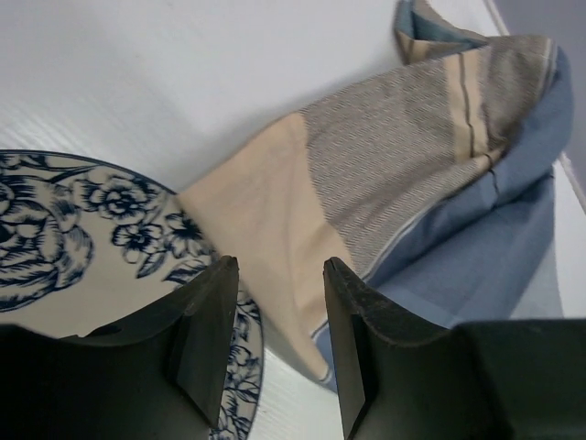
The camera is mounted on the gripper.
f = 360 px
the spot at pixel [185, 253] depth estimate: 19.8 centimeters.
distance from camera to the spot at pixel [261, 163]: 22.3 centimeters.
the spot at pixel [504, 214] range from camera: 31.5 centimeters.
the spot at pixel [216, 367] range from camera: 11.3 centimeters.
point-to-point distance the spot at pixel [216, 367]–the spot at pixel [70, 105]: 15.2 centimeters.
deeper object, the spot at pixel [541, 209] vs the spot at pixel [368, 399]: The spot at pixel [541, 209].
the spot at pixel [70, 105] depth value: 17.9 centimeters.
